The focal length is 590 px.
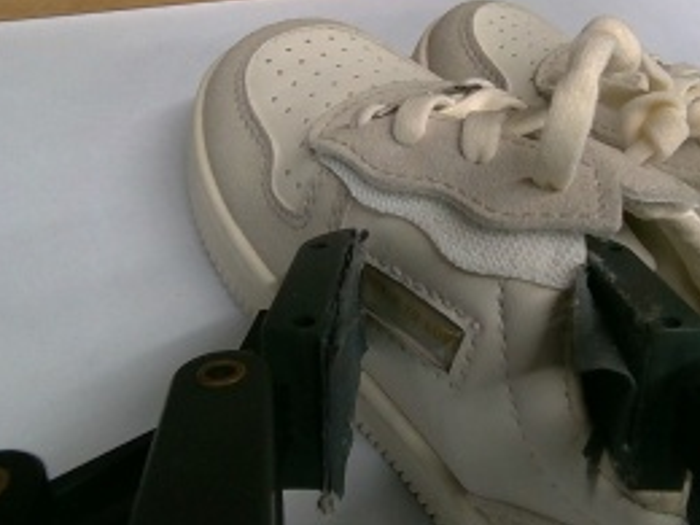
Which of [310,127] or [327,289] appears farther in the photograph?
[310,127]

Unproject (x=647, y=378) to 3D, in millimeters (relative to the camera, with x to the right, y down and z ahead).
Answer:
(36, 14, 67)

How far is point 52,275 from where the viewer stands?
0.447 feet

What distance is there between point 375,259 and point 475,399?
27 mm

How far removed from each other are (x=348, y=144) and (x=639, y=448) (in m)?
0.063

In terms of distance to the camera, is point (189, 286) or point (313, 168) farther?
point (189, 286)

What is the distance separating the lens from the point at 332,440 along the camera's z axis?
0.257 feet

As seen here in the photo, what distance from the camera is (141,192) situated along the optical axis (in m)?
0.154

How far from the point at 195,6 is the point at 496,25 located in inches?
3.92

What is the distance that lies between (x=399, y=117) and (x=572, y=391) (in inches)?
1.97

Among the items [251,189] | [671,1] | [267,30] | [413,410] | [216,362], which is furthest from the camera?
[671,1]

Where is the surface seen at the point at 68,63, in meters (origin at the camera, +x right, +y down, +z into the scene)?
(-0.078, -0.056, 0.171)

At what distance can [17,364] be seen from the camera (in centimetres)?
12.4

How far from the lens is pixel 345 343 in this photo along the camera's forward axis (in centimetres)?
8.2

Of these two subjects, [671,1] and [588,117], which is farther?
[671,1]

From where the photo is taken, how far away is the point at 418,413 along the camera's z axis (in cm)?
9.4

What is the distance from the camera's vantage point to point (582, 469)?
0.251ft

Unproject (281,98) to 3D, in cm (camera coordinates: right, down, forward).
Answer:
(-1.4, -3.3, 12.0)

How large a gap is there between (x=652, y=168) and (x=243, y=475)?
0.242 feet

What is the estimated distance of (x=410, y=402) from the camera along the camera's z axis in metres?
0.094

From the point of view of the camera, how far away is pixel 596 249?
0.083 meters

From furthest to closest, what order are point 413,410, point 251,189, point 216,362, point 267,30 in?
point 267,30 > point 251,189 > point 413,410 > point 216,362
